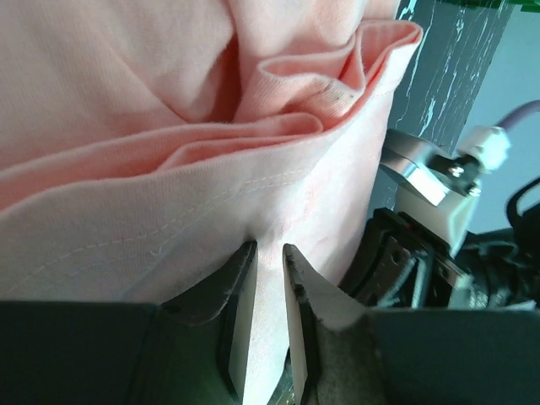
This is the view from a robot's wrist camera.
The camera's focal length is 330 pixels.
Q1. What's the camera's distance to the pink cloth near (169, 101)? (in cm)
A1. Approximately 8.8 cm

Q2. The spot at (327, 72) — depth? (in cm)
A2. Approximately 11.6 cm

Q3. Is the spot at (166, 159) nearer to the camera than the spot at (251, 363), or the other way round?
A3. The spot at (166, 159)

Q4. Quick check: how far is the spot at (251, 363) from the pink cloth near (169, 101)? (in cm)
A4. Approximately 13.7 cm

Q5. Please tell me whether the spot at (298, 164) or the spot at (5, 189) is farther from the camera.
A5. The spot at (298, 164)

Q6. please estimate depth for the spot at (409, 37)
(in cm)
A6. Approximately 13.1 cm

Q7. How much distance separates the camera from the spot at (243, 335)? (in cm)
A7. Approximately 9.1 cm

